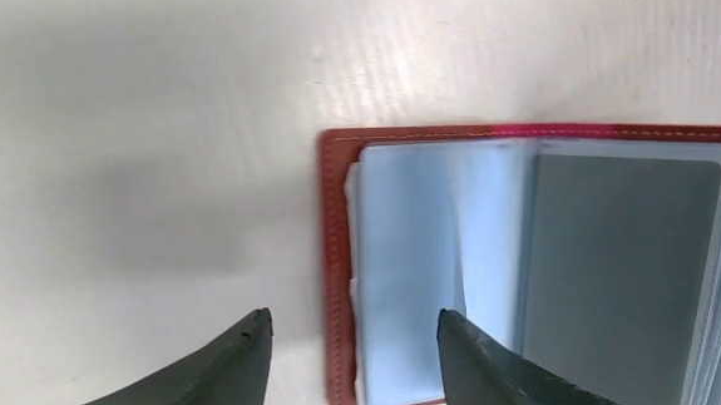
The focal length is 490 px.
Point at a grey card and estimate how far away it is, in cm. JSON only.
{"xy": [622, 225], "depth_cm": 14.4}
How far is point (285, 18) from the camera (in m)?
0.14
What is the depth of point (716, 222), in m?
0.12
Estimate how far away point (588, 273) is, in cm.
15.6
